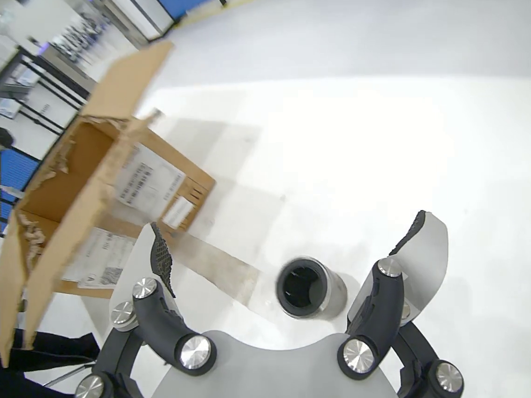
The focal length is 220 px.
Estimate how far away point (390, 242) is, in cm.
23.5
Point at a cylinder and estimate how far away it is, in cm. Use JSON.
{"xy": [309, 290], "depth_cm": 21.1}
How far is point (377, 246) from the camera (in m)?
0.24
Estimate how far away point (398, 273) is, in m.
0.08
